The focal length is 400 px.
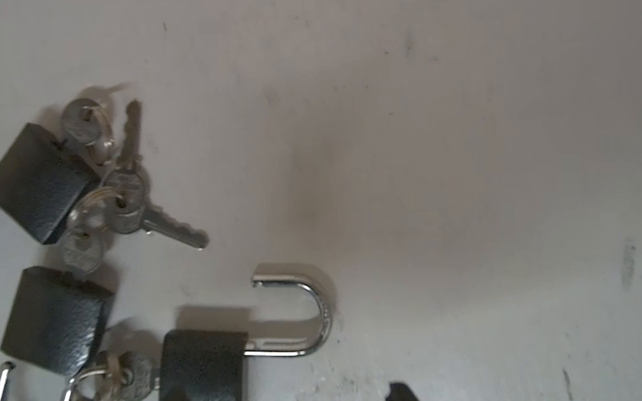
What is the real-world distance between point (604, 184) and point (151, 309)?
165 mm

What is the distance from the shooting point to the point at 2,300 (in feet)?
0.47

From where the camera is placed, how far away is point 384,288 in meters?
0.15

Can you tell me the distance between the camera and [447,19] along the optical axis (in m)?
0.14

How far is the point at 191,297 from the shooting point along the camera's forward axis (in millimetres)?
145

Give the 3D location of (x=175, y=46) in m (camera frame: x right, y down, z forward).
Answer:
(-0.055, -0.054, 0.144)

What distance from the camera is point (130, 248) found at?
0.475 ft

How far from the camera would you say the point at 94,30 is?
0.472ft

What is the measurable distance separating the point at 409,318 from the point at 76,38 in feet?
0.52

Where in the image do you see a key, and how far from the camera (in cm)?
(134, 380), 14.2 cm

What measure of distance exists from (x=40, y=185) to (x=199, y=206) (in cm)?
5.5

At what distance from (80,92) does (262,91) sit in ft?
0.23

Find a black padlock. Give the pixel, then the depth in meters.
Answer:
[209, 375], 0.135 meters

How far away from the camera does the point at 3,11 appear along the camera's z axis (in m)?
0.14

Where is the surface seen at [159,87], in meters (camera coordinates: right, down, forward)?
(-0.061, -0.040, 0.144)

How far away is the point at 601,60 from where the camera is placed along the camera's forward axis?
14.6cm
